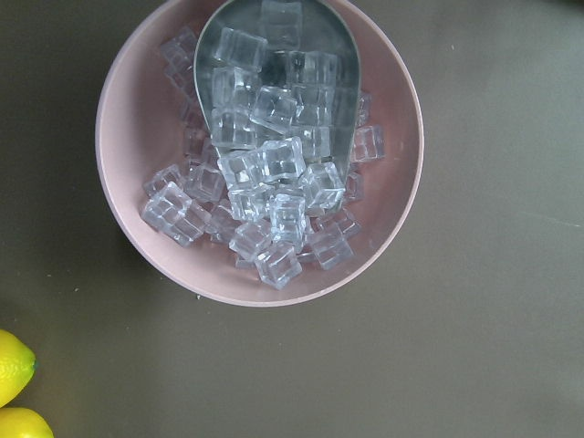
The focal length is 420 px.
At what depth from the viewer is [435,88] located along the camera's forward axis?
0.36 m

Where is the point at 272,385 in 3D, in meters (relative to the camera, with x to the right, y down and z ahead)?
(-0.019, 0.152, 0.381)

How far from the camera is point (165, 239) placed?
0.29 metres

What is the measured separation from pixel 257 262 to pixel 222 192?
0.06m

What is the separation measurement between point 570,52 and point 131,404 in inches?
19.57

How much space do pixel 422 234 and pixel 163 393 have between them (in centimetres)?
26.9

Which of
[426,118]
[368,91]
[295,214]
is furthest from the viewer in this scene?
[426,118]

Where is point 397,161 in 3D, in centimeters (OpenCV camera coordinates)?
(7.3, -3.9, 29.6)

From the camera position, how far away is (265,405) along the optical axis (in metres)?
0.38

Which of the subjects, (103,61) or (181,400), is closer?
(103,61)

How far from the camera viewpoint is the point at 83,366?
35.5cm

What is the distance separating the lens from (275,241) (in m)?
0.28

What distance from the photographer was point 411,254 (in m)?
0.38

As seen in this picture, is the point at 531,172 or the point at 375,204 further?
the point at 531,172

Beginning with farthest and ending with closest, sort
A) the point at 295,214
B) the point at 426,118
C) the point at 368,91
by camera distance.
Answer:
the point at 426,118 > the point at 368,91 > the point at 295,214

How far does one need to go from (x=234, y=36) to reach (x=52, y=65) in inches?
6.47

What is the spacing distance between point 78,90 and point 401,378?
1.221 feet

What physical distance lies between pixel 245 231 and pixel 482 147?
0.763ft

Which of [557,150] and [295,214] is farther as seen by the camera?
[557,150]

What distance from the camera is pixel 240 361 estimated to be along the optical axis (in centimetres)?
37.4

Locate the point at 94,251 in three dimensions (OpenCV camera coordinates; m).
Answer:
(-0.162, 0.028, 0.344)

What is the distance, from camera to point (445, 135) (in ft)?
1.22

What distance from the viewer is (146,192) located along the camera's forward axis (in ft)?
0.96
